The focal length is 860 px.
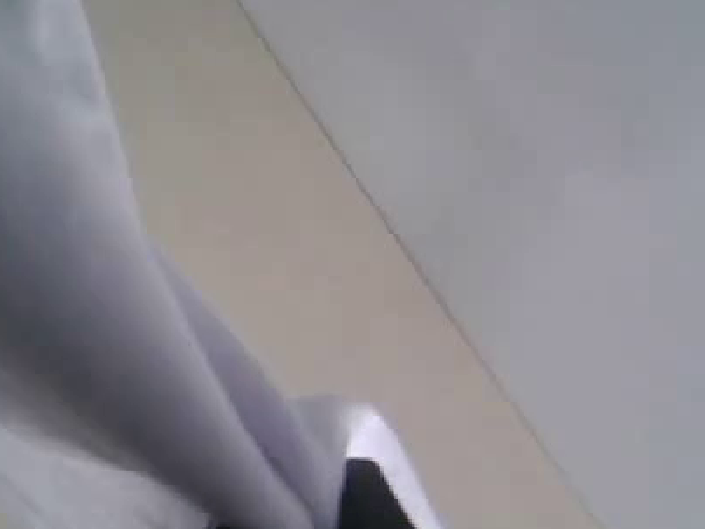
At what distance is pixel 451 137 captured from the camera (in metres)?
0.612

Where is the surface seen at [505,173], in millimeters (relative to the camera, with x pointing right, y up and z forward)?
(102, 61, 584)

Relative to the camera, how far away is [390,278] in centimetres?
68.5

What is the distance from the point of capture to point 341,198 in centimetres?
70.6

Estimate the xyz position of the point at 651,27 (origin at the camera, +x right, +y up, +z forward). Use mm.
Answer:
(158, 125, 470)

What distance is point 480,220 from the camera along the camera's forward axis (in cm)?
61.7

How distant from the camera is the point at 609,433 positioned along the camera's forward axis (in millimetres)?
596

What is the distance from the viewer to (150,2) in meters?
0.727

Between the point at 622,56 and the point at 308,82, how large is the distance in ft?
0.960

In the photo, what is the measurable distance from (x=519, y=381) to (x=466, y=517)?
0.358 feet

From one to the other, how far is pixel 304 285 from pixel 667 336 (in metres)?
0.255

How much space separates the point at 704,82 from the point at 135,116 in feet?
1.321

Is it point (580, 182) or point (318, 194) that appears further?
point (318, 194)

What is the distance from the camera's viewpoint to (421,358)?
65.6 cm

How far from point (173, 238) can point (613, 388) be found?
321 mm

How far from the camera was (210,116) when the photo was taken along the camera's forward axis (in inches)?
27.25

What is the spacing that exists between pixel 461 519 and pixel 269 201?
27.7 cm

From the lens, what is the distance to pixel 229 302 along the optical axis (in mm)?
610

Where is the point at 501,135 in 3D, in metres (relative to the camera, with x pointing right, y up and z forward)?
(0.098, 0.085, 0.576)
